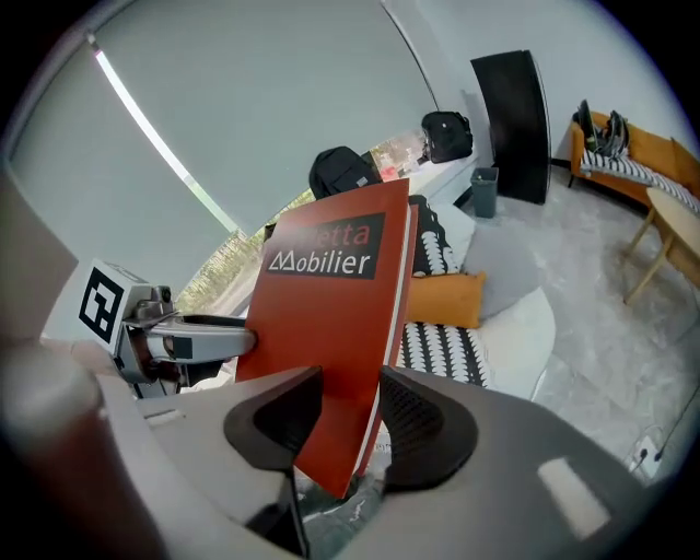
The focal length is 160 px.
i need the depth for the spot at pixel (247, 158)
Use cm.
About 57.1 cm
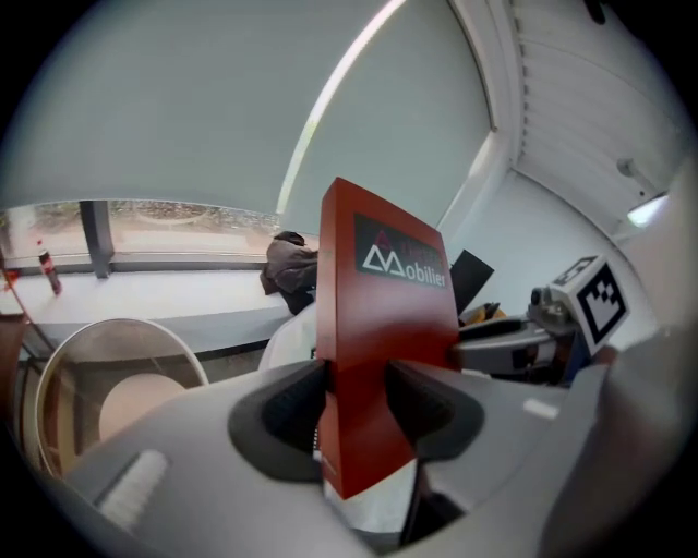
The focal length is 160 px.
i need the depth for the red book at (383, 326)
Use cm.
About 10.9 cm
